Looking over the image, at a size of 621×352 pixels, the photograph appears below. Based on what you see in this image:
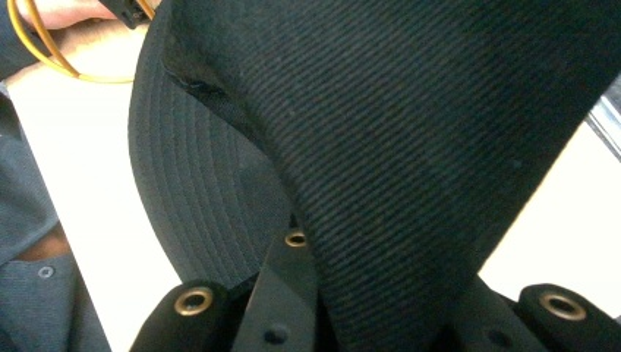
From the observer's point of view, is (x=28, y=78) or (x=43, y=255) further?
(x=28, y=78)

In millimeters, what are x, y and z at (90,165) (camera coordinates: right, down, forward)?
(-272, -13, 391)

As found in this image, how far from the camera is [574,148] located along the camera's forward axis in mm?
382

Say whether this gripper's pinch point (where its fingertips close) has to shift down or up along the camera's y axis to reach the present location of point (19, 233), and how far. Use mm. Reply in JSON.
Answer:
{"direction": "down", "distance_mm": 61}

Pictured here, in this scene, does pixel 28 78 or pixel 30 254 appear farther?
pixel 28 78

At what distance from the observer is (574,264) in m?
0.354

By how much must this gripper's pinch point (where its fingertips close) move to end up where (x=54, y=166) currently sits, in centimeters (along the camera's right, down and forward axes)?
(-32.5, -1.8, 27.9)

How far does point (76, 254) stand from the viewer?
0.363 m

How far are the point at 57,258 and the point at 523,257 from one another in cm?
52.4

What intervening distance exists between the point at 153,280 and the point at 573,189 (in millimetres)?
498

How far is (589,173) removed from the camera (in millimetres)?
375

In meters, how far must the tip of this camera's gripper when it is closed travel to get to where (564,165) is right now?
0.398

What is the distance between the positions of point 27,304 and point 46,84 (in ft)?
0.898

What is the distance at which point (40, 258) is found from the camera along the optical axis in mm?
367

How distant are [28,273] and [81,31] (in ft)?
1.037

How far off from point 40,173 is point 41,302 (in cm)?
16.1

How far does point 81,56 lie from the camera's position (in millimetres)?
424

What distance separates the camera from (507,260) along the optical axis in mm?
355

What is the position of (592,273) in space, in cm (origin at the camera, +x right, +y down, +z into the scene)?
(31.4, 10.9, 35.1)

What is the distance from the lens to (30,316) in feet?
1.159

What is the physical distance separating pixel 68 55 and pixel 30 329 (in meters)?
0.341

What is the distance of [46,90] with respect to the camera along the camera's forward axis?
416 mm

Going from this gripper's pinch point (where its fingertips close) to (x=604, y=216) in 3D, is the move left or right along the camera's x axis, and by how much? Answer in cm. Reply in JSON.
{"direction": "right", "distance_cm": 33.0}

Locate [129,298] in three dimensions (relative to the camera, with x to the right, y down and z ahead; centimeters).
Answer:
(-20.2, 13.7, 35.4)

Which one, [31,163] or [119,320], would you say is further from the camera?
[31,163]
